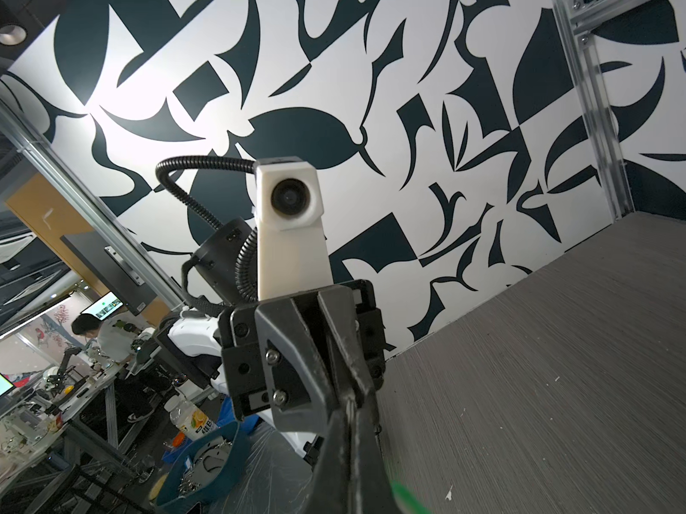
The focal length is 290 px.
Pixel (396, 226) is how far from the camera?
The z-distance from the camera to pixel (396, 226) is 697 millimeters.
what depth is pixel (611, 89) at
The z-distance from the camera to pixel (611, 89) is 577 millimeters.
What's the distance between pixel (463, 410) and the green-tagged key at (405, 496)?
distance from pixel (463, 410) to the green-tagged key at (405, 496) is roughly 164 millimeters
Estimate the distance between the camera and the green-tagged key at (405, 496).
From the look of it, the green-tagged key at (405, 496) is 458 millimeters from the camera.
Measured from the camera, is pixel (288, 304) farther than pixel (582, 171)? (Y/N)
N
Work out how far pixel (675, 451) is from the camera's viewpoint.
Pixel (675, 451) has a depth from the camera of 327 millimeters.
